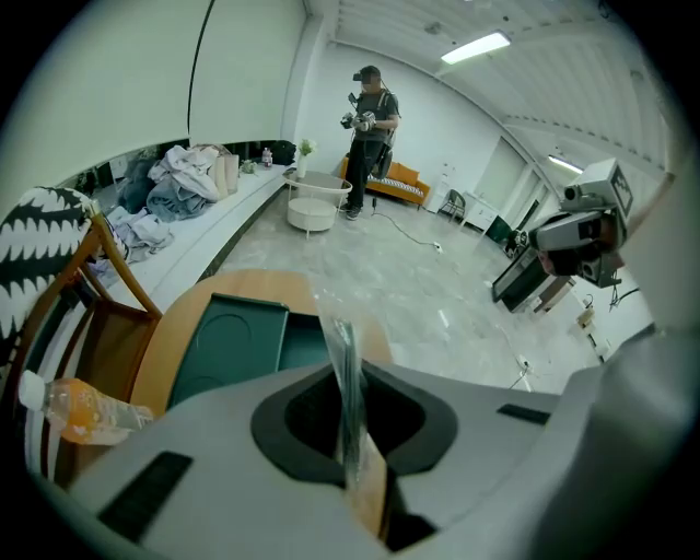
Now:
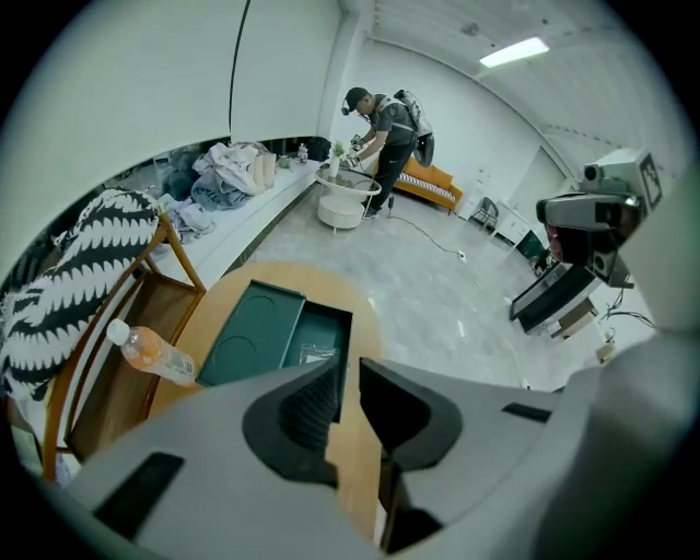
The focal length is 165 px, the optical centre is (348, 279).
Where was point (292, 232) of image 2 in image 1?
[261, 239]
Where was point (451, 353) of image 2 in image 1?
[446, 344]
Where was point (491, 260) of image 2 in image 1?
[465, 248]
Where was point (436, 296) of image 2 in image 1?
[421, 289]
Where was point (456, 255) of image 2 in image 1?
[432, 247]
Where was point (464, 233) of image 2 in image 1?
[435, 226]
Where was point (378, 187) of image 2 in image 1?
[349, 185]
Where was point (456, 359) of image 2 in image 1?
[452, 349]
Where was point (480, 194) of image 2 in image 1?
[446, 186]
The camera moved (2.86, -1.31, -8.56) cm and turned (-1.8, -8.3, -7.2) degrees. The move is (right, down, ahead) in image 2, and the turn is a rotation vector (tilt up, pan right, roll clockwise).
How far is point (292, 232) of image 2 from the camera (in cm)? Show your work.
Same point in image 1: (261, 239)
Lens distortion: too large to triangulate
Estimated depth ≈ 136.0 cm
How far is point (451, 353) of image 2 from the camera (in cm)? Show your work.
Same point in image 1: (446, 344)
Lens distortion: too large to triangulate
Estimated depth ≈ 94.9 cm
